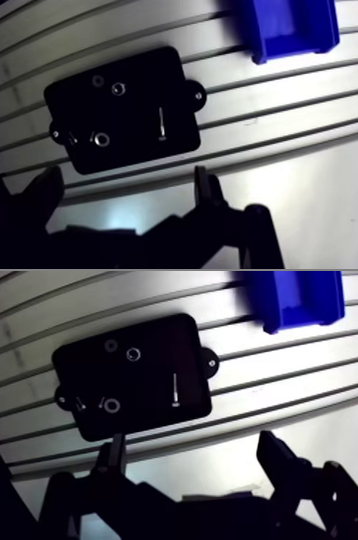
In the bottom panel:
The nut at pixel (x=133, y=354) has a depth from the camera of 14.2 in.
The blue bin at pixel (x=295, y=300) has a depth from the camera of 13.9 in.
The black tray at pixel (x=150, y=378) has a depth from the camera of 14.9 in.
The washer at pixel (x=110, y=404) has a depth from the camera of 15.3 in.
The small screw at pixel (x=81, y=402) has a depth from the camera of 15.0 in.
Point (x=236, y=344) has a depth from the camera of 14.8 in.
